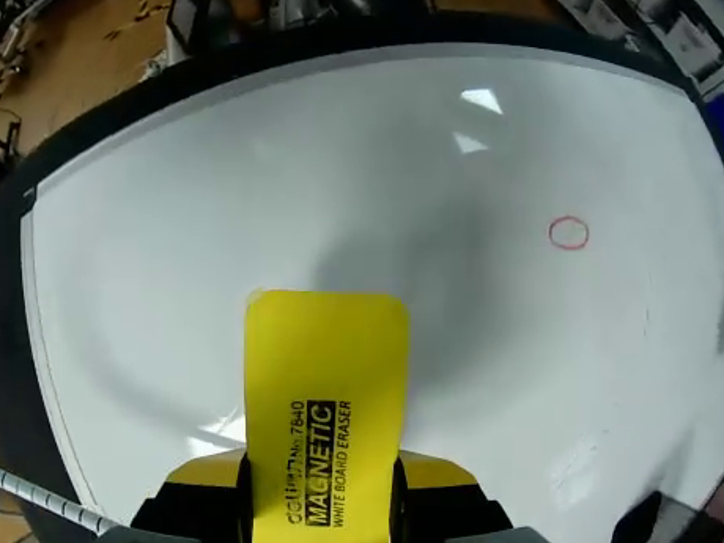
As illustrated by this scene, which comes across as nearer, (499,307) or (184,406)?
(184,406)

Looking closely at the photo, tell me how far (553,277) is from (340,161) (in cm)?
14.8

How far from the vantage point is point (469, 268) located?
7.14 inches

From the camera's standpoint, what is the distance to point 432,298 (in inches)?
6.94

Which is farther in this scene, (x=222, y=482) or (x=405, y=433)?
(x=405, y=433)

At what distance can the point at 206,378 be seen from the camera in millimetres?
157

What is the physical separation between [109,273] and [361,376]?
17.3 centimetres

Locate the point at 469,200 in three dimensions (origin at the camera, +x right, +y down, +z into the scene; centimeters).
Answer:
(6.5, -4.3, 18.8)

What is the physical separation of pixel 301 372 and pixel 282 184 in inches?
4.92

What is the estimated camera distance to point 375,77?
0.650ft

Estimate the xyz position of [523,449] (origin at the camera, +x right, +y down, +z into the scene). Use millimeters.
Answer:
(104, 105, 167)

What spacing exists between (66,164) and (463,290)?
29.5 centimetres

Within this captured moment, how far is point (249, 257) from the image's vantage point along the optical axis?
17.1cm

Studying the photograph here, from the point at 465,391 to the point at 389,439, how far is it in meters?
0.10

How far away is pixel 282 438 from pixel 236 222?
0.13 m

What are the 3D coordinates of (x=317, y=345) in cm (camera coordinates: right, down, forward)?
(-1.2, 2.0, 8.6)

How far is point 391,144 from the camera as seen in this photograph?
0.19 meters

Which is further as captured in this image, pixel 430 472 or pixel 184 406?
pixel 184 406

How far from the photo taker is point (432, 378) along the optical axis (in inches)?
6.65

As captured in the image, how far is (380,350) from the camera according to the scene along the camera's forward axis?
0.291ft

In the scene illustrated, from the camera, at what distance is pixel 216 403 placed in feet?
0.51
